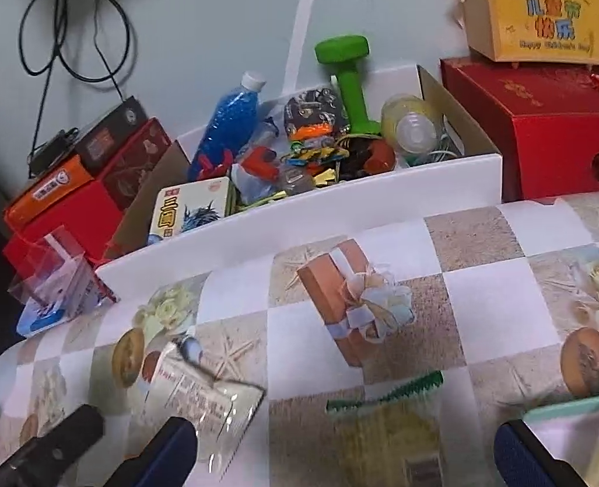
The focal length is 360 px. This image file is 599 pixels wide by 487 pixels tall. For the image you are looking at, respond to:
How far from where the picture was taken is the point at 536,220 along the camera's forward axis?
22.7 centimetres

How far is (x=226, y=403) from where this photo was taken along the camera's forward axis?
201 mm

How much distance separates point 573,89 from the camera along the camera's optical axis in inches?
12.08

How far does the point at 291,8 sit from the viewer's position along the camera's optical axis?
445 millimetres

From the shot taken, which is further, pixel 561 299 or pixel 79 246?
pixel 79 246

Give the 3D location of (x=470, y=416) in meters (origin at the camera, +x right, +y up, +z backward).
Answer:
(0.090, -0.090, -0.158)

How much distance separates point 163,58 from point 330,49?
266 millimetres

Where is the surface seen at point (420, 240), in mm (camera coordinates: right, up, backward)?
(86, 4, -249)

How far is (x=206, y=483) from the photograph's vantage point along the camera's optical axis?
17.9 cm

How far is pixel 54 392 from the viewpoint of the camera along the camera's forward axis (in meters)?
0.281

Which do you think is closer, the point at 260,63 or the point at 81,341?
the point at 81,341

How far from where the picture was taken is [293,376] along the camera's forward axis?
0.212 m

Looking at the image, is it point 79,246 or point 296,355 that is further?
point 79,246

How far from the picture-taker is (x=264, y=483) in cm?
17.0

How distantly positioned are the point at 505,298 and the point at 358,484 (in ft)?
0.469

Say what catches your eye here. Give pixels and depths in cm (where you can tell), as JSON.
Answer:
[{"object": "white cardboard box", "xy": [336, 195], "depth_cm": 28.4}, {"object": "blue bottle", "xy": [231, 119], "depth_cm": 48.1}, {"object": "red gift box", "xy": [581, 137], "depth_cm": 26.8}, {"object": "green dumbbell", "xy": [351, 73], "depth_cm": 46.2}, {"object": "yellow case", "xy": [546, 20]}]

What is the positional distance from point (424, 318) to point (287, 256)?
12.1cm

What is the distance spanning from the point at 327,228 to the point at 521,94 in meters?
0.265
